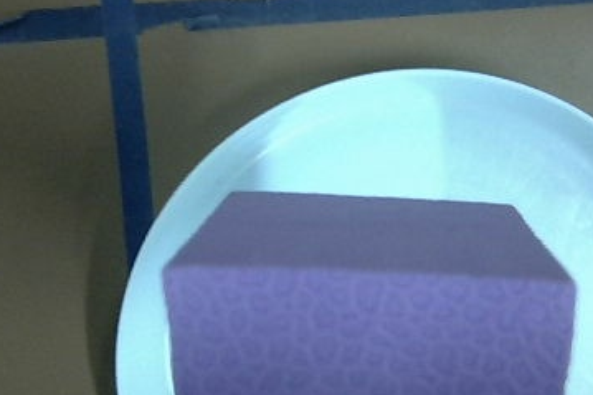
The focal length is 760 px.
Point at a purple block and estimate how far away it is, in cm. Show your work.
Position in the image: (372, 346)
Opposite edges: (172, 364), (567, 364)
Size in the image = 567 - 172 = 395 px
True size ≈ 5.7 cm
Distance from the camera = focal length × true size / size in the image = 760 × 5.7 / 395 = 11.0 cm
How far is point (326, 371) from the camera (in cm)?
11.1
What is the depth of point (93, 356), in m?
0.257
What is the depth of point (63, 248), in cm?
25.2
